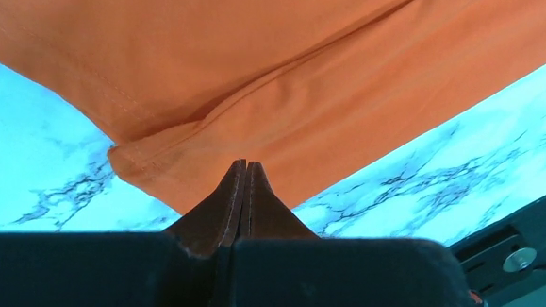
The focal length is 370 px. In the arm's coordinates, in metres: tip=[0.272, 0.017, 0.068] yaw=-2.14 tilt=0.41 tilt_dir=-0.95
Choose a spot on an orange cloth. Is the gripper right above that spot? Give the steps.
Orange cloth: pixel (293, 32)
Going straight down, the gripper lands at: (238, 122)
Gap right in the image ≈ 0.030 m
Gap up in the image ≈ 0.040 m
Image right, in the arm's axes = (cos(yaw), sin(yaw)) = (cos(-2.14), sin(-2.14)) = (-0.539, -0.842)
Image up, in the arm's axes = (-sin(yaw), cos(yaw)) = (0.842, -0.539)
Move = gap right × image right + gap up × image up = 0.030 × (-0.539, -0.842) + 0.040 × (0.842, -0.539) = (0.018, -0.047) m
Target = tip + move = (0.272, 0.017) + (0.018, -0.047) = (0.290, -0.030) m
Distance to move = √(0.018² + (-0.047)²) = 0.050 m
Lined up (within 0.02 m)? 0.050 ≥ 0.02, so no
